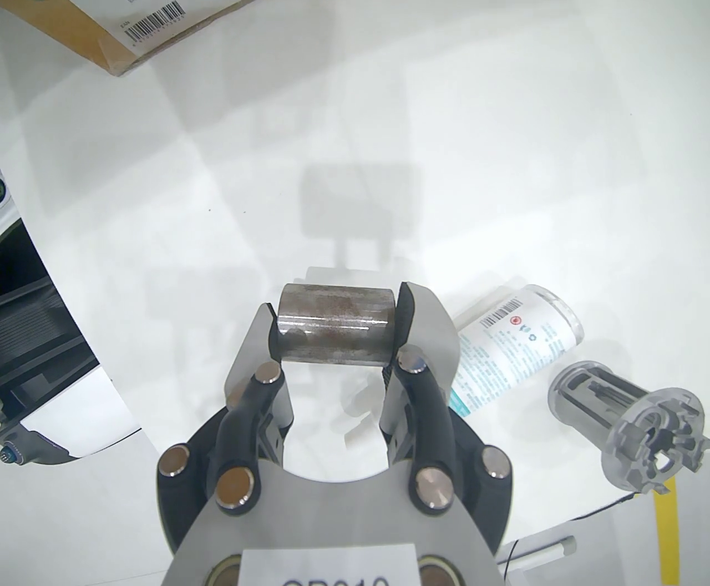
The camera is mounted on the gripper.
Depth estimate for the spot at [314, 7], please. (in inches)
5.3 in
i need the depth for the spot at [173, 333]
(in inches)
7.1 in
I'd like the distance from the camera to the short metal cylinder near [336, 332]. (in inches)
4.3 in
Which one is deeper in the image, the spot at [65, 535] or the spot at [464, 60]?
The spot at [65, 535]
